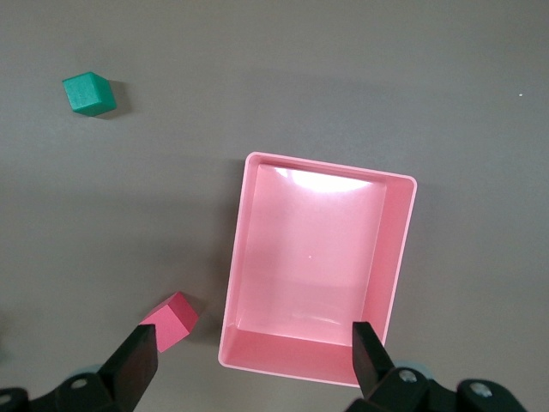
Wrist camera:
Need depth of the point at (491, 275) from the camera. Reply in plain English.
The camera is 0.567 m from the point at (491, 275).
Please tell me the depth of the point at (210, 102) as seen from the camera. Reply in plain English.
Maybe 0.545 m.
Find the pink plastic bin. Give the pixel, then the depth in m.
(395, 257), 0.478 m
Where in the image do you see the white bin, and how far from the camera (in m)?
I can't spot any white bin.
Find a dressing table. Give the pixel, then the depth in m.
I can't find the dressing table in this picture.
